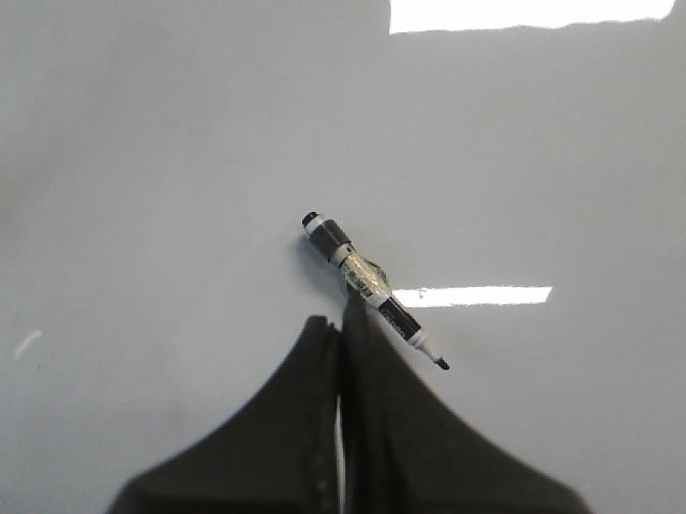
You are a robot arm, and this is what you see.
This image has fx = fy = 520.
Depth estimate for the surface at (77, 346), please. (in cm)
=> 36
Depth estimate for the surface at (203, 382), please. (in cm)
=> 36
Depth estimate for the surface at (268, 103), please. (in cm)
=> 40
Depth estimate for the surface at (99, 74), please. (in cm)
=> 40
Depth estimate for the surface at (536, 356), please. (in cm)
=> 36
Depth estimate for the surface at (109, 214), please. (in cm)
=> 38
